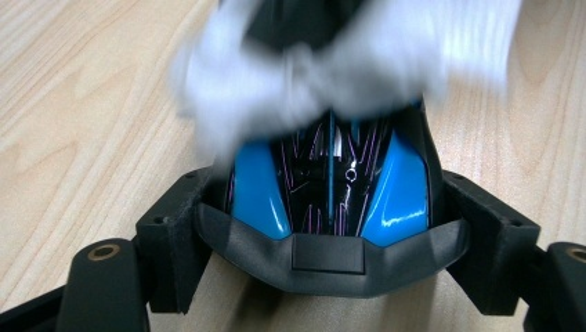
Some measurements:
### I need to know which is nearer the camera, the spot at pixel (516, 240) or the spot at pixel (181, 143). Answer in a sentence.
That would be the spot at pixel (516, 240).

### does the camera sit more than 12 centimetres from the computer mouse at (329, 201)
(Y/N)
N

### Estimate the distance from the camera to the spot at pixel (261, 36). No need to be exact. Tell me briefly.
6 centimetres or so.

